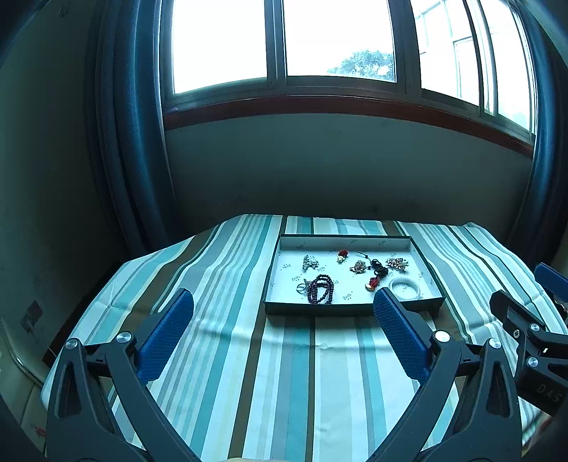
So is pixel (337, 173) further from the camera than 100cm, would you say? No.
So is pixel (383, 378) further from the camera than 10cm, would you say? Yes.
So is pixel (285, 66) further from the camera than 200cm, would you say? No.
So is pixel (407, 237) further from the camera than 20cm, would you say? Yes.
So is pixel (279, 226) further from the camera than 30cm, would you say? Yes.
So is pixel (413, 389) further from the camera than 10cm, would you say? Yes.
